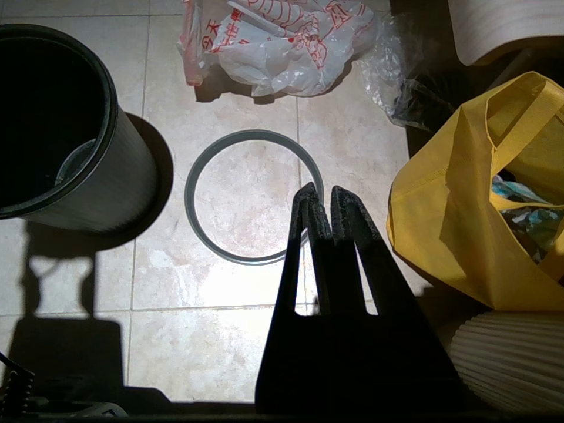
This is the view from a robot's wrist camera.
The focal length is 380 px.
Question: Say the depth of the surface at column 507, row 36.
[1] 649 mm
[2] 325 mm
Answer: [2]

Question: Say the depth of the surface at column 189, row 319.
[1] 1128 mm
[2] 689 mm
[3] 421 mm
[4] 257 mm
Answer: [2]

Question: Say the depth of the surface at column 339, row 93.
[1] 454 mm
[2] 835 mm
Answer: [2]

Question: Say the depth of the surface at column 63, row 353.
[1] 676 mm
[2] 1420 mm
Answer: [1]

Question: Say the depth of the surface at column 174, row 402.
[1] 1892 mm
[2] 651 mm
[3] 382 mm
[4] 1110 mm
Answer: [2]

Question: Say the depth of the surface at column 295, row 137.
[1] 798 mm
[2] 414 mm
Answer: [1]

Question: What's the depth to the surface at column 179, row 234?
[1] 729 mm
[2] 351 mm
Answer: [1]

Question: Please determine how far apart the surface at column 174, row 402 and the surface at column 63, row 353 are.
[1] 216 mm
[2] 2144 mm
[3] 998 mm
[4] 464 mm
Answer: [1]

